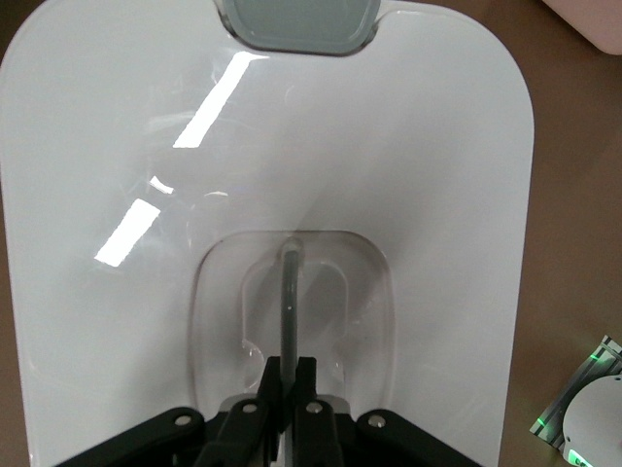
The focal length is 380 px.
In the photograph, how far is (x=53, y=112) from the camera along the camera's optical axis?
153 millimetres

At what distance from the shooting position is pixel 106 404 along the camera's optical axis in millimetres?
185

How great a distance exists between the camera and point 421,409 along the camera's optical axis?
0.686 feet

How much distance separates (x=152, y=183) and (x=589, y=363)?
2.234ft

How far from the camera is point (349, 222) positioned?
0.200 meters

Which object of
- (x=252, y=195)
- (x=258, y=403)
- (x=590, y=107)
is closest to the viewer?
(x=258, y=403)

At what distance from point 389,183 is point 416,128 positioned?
0.096ft

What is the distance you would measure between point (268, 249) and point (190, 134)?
66 millimetres

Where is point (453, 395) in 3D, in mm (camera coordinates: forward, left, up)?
(210, -78, -89)

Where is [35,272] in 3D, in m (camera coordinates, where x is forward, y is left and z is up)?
(0.164, 0.122, -0.015)

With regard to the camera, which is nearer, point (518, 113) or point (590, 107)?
point (518, 113)

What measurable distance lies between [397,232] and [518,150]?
0.071 m

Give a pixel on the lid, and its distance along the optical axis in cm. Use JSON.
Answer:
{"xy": [273, 146], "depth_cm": 18.2}

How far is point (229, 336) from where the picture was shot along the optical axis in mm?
200

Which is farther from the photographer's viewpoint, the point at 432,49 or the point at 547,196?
the point at 547,196

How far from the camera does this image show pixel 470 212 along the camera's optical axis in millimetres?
194

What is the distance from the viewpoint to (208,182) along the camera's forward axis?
182mm

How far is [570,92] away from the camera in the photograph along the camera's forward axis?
0.471 m
